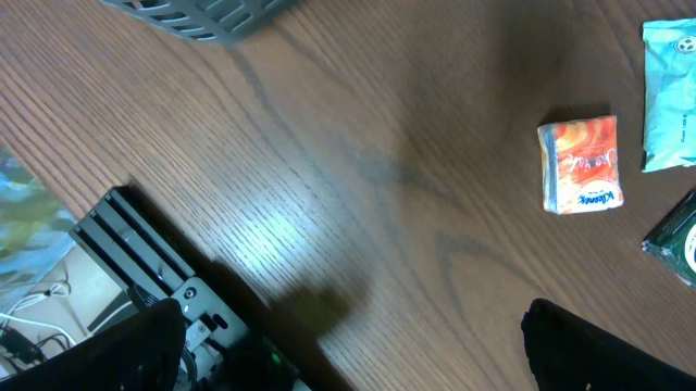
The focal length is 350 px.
(1) Let me know the depth of the orange packet. I need it in centimetres.
Solution: It's 27 cm away.
(2) How far left or right of the fingertips is the orange packet (centimetres)?
Solution: Maybe 18 cm to the right.
